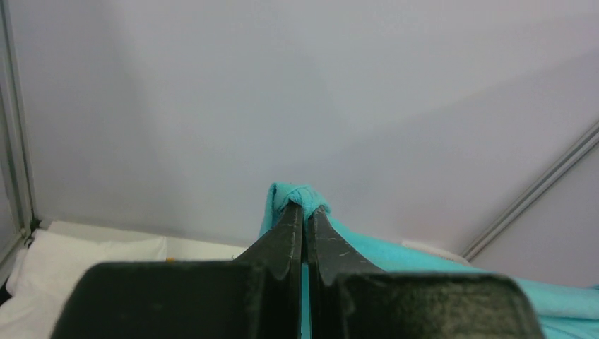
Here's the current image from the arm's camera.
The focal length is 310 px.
Prompt: Camera-to-spot at [174, 163] range? A rough figure will do.
Response: Roughly 657 millimeters

Prompt: how far behind the spot at [167, 51], depth-wise, is the spot at [88, 156]? A rough figure will do.
Response: Roughly 96 millimeters

Prompt: How far back from the lens is the spot at [181, 234]? A rough figure will do.
Response: Roughly 784 millimeters

Prompt: If I drew a straight line from the spot at [167, 51] to the spot at [174, 163], how long would it be? A rough figure will do.
Response: Roughly 237 millimeters

Prompt: From where this photo was taken, how far away is the spot at [233, 227]? A rough figure will do.
Response: Roughly 796 millimeters

Prompt: From this vantage point, how far off is the spot at [161, 205]? A rough figure will do.
Response: Roughly 721 millimeters

Prompt: Looking at this photo, what's the depth of the spot at [172, 115]? A rough figure will do.
Response: Roughly 592 millimeters

